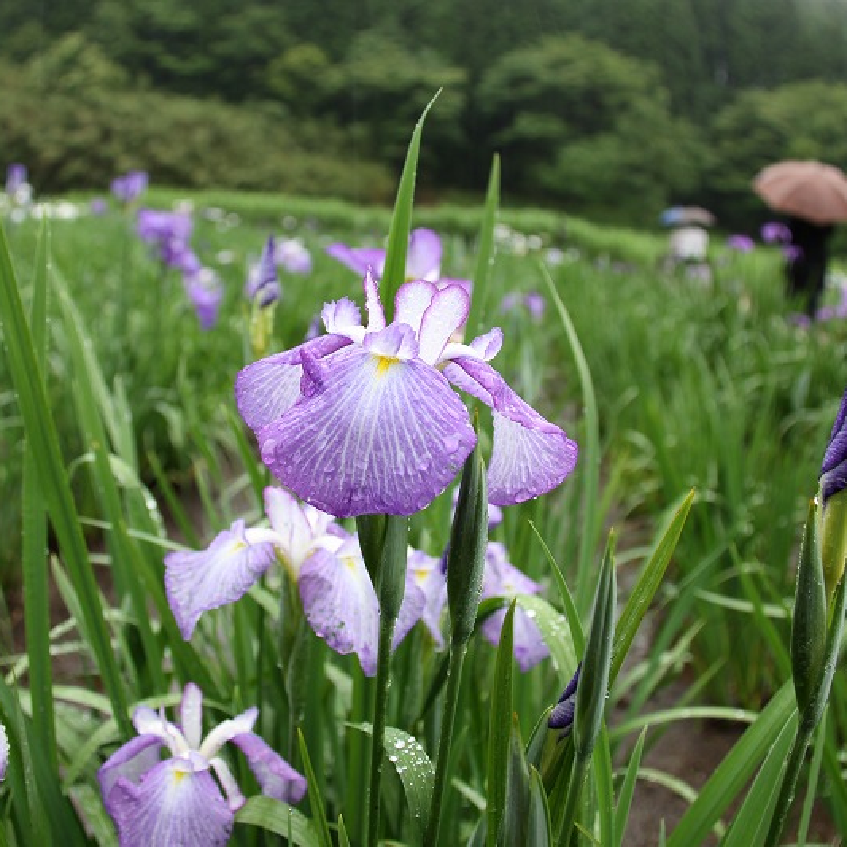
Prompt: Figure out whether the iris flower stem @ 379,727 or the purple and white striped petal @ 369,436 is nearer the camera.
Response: the purple and white striped petal

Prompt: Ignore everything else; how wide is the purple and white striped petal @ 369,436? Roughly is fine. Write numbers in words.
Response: eight centimetres

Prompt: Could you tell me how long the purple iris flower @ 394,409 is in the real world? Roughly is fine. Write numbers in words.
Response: fourteen centimetres

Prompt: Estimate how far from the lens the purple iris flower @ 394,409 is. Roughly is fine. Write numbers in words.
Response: fifty-five centimetres

